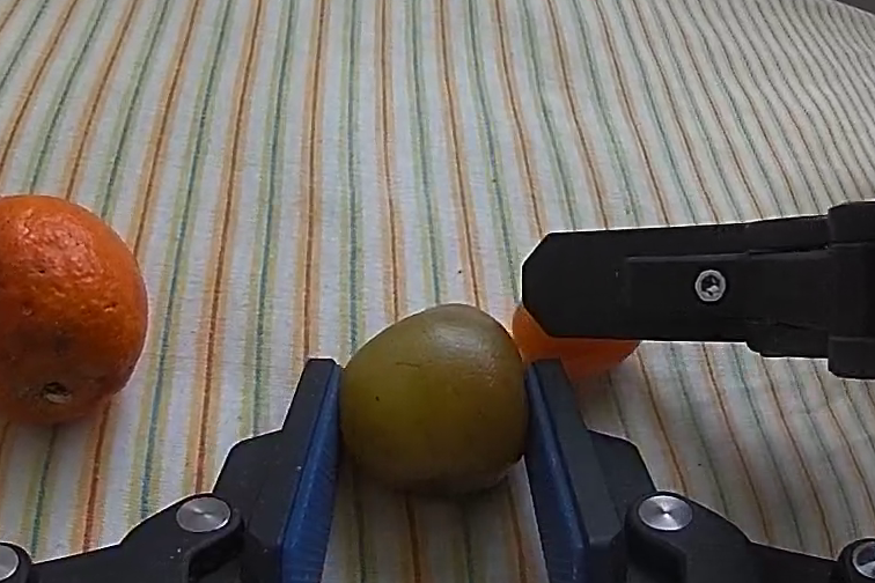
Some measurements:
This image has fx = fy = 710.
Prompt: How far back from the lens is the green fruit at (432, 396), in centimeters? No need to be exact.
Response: It's 11 cm away.

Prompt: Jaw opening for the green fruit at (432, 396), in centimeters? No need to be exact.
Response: Something like 3 cm.

